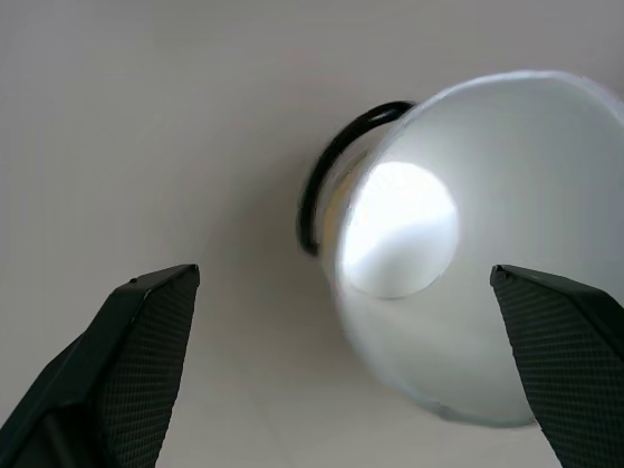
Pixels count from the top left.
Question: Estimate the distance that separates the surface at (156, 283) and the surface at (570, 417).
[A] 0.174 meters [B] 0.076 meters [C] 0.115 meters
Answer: [B]

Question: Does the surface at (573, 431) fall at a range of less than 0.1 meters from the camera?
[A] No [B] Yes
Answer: [B]

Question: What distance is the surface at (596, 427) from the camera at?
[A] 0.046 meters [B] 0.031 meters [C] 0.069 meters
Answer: [C]

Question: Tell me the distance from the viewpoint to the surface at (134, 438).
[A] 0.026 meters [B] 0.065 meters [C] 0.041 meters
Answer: [B]

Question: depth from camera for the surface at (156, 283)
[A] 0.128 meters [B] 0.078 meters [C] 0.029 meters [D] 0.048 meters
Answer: [B]

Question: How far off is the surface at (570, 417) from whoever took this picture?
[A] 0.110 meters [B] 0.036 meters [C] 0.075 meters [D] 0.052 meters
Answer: [C]

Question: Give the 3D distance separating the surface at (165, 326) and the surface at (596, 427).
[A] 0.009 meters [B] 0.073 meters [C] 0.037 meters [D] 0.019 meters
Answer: [B]

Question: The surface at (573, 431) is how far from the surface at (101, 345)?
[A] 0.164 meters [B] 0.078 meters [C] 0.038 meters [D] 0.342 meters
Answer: [B]

